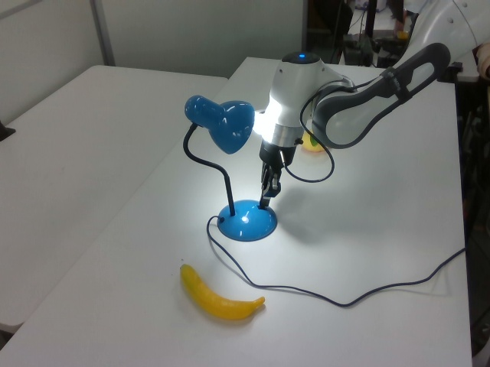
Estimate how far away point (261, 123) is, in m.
0.95
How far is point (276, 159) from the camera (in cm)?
96.4
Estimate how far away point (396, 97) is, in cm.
80.4
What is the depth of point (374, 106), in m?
0.81
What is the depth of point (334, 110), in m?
0.81
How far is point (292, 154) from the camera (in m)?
0.97
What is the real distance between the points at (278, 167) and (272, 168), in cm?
1.4
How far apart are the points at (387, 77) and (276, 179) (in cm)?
31.1
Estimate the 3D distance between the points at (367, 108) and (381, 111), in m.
0.03
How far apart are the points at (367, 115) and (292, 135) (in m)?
0.17
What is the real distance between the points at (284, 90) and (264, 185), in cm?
23.4
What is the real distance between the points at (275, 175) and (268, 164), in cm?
3.0
